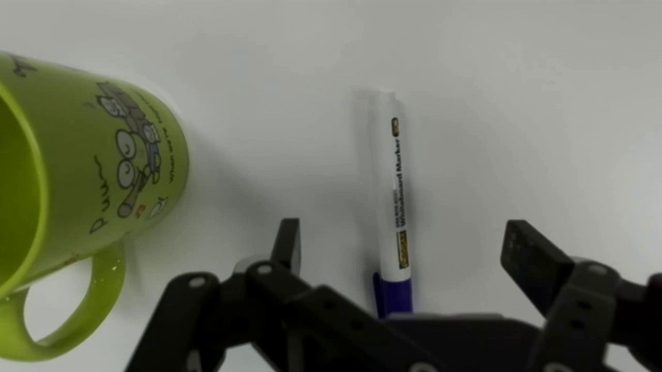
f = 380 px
how far between pixel (589, 239) and pixel (81, 76)
I need it in inches. Just the number.
9.7
The pen at (394, 196) is how far from pixel (480, 87) (inches)? Just the number.
2.7
Tell me if the pen at (394, 196) is nearer to the camera than 5 inches. Yes or no?
no
